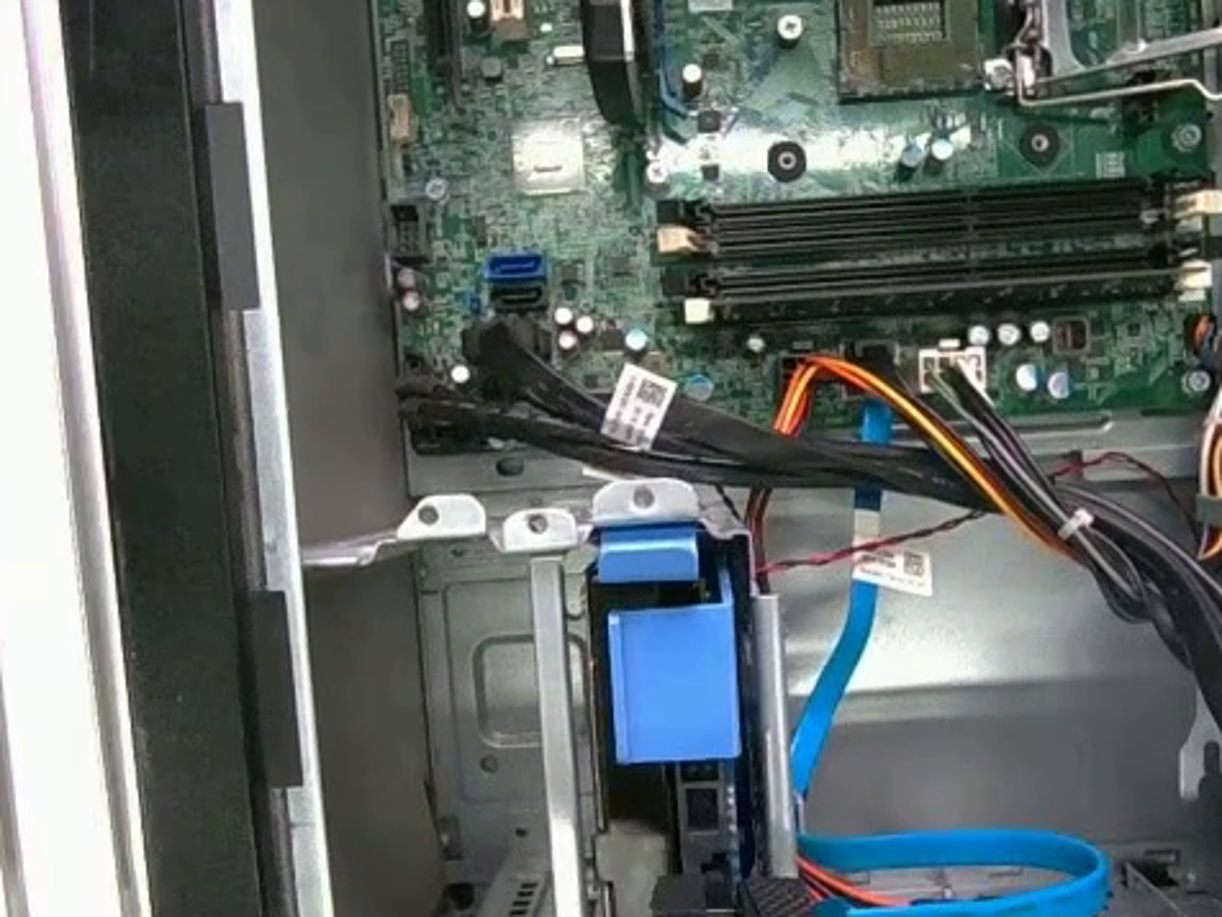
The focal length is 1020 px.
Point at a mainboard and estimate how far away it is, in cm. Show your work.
Position in the image: (707, 142)
Edges: (386, 163), (1207, 163)
Apparent span = 1207 - 386 = 821 px
Actual span ≈ 24.6 cm
Distance = focal length × actual span / apparent span = 1020 × 24.6 / 821 = 30.6 cm
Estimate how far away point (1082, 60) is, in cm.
29.9
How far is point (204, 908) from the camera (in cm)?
15.9
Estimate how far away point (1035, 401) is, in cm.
30.7
